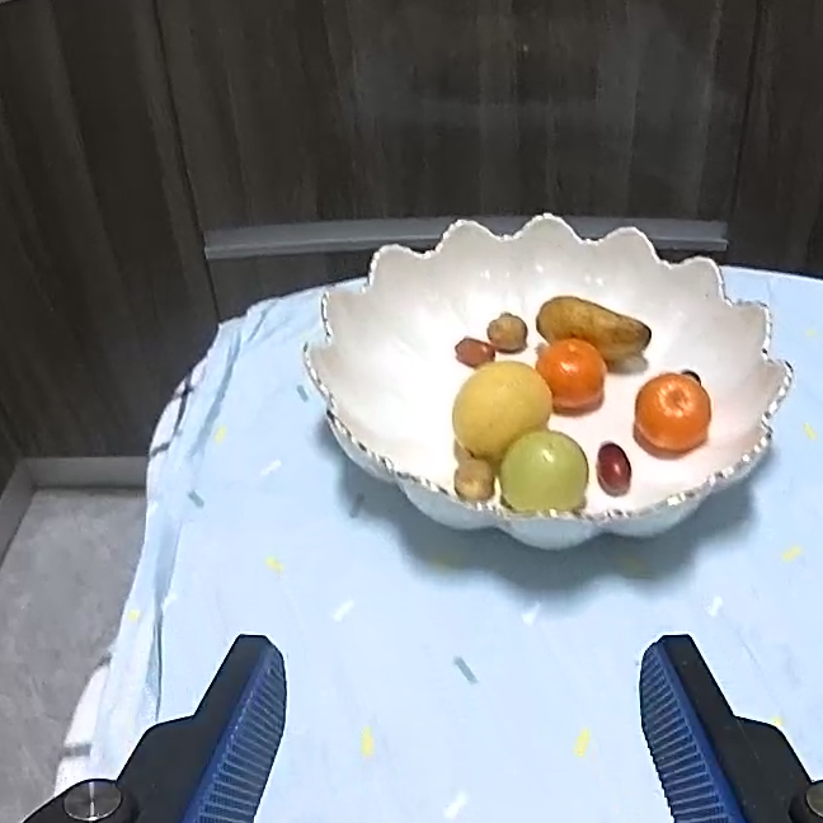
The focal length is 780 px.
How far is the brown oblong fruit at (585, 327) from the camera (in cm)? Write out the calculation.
Physical span ≈ 7.4 cm
Endpoints: (540, 307), (643, 353)
Span in the image = √((643 - 540)² + (353 - 307)²) = 113 px
Distance from the camera = focal length × physical span / span in the image = 780 × 7.4 / 113 = 51.1 cm
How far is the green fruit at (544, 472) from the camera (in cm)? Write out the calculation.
Physical span ≈ 4.7 cm
Endpoints: (498, 472), (588, 472)
Span in the image = 588 - 498 = 90 px
Distance from the camera = focal length × physical span / span in the image = 780 × 4.7 / 90 = 40.7 cm
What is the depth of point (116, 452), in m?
1.054
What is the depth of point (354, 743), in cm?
33.6
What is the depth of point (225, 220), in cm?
80.8
